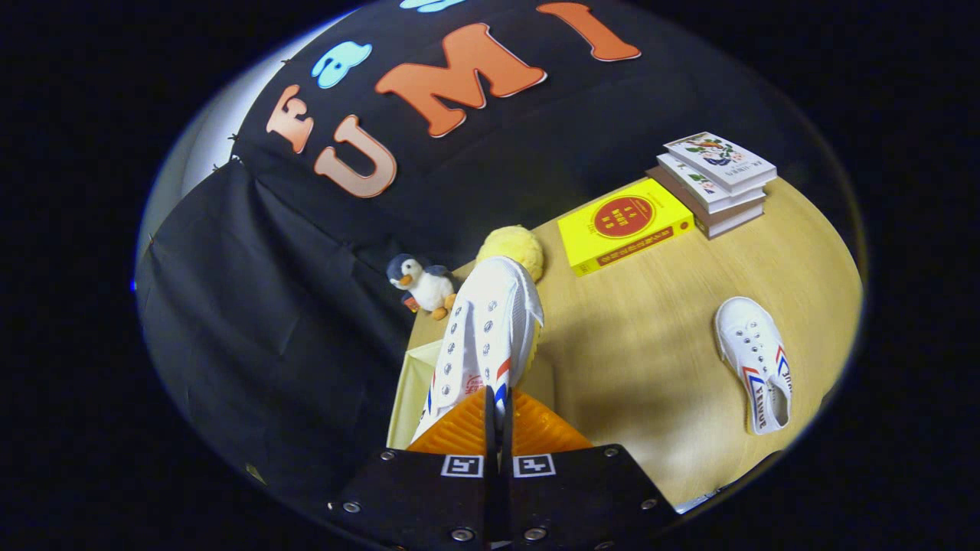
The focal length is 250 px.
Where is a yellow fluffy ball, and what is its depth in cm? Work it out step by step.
Location: (513, 249)
Edge pixels: (484, 242), (543, 257)
Size in the image = sqrt((543 - 484)^2 + (257 - 242)^2) = 61 px
True size ≈ 12.7 cm
Distance from the camera = focal length * true size / size in the image = 250 * 12.7 / 61 = 52.0 cm
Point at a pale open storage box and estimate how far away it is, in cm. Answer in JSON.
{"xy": [409, 390], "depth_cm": 35.9}
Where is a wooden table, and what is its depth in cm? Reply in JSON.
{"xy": [643, 344], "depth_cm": 31.4}
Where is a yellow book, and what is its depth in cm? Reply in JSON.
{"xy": [625, 224], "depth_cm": 43.2}
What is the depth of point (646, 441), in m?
0.214
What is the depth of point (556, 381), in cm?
36.5
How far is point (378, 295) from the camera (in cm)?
96.0
